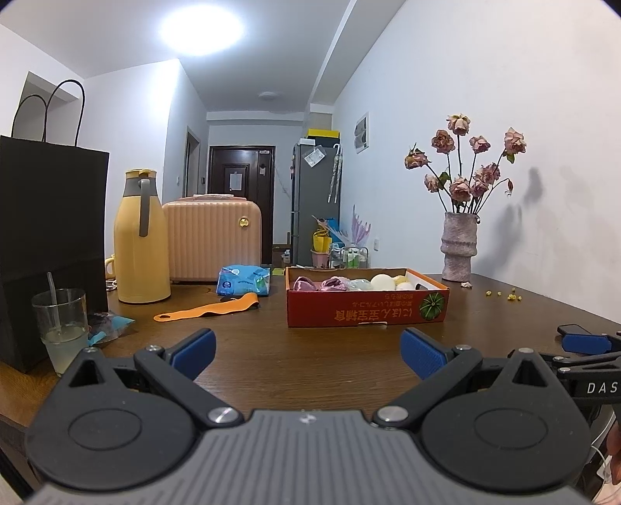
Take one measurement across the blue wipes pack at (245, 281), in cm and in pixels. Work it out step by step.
Physical size ~ 13.1 cm
Endpoints: (217, 280), (269, 282)
Size in the image = sqrt((269 - 217)**2 + (282 - 280)**2) = 52 px
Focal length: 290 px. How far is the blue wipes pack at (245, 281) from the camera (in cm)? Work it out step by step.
Depth = focal length * physical size / size in the image = 290 * 13.1 / 52 = 73.1 cm
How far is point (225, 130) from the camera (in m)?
4.66
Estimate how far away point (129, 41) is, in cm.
186.1
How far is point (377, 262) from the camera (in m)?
2.27
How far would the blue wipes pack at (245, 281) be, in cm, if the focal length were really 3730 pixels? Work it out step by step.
Depth = focal length * physical size / size in the image = 3730 * 13.1 / 52 = 939.7 cm
